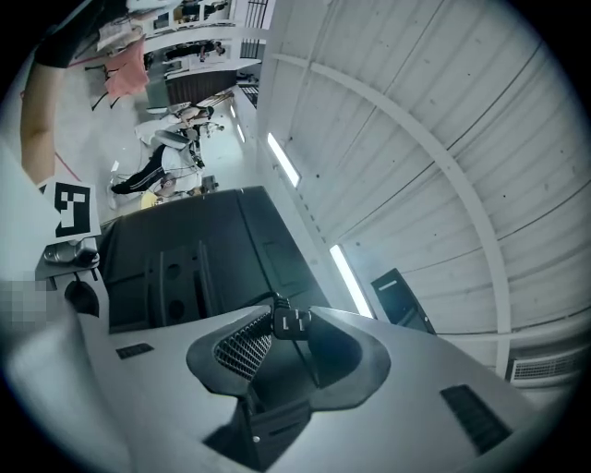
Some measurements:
For my depth test, please say which of point x=416, y=177 and point x=348, y=235 is the farther object. Answer: point x=348, y=235
For my depth test, please say which of point x=324, y=316 and point x=356, y=122 is the farther object. Answer: point x=356, y=122
For my depth test, please say which of point x=382, y=208 and point x=226, y=114 is the farther object. Answer: point x=226, y=114
At what distance from the camera does point x=209, y=288 appear in mm? A rough figure will do. Say it as you would aloud. Answer: one hundred ninety-eight millimetres
Estimate the distance that separates point x=416, y=177 and point x=348, y=235. Measure in mm. A rough figure will do. Say it as you would aloud. Answer: one thousand one hundred thirty-eight millimetres
